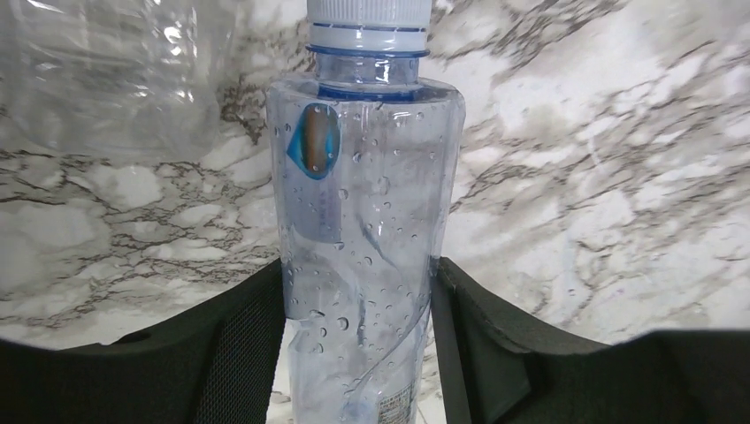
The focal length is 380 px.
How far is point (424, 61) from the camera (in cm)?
18.5
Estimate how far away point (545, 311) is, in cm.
26.2
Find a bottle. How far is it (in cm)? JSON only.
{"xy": [365, 121], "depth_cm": 9.1}
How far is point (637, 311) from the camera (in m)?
0.275
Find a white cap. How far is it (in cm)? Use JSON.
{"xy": [368, 26], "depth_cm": 9.0}
